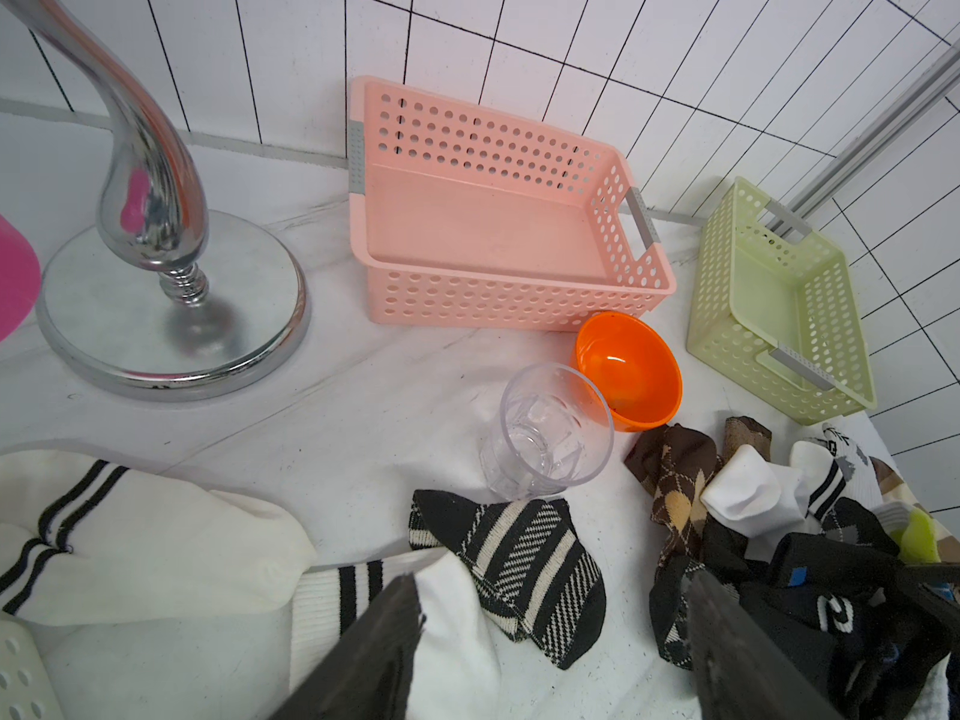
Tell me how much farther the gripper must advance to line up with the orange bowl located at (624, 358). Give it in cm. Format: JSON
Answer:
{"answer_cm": 30.2}
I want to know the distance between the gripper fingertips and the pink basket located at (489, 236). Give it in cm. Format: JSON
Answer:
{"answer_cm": 39.2}
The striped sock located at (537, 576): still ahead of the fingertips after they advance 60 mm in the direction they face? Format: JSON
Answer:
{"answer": true}
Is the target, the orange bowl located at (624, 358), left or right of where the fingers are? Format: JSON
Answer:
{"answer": "right"}
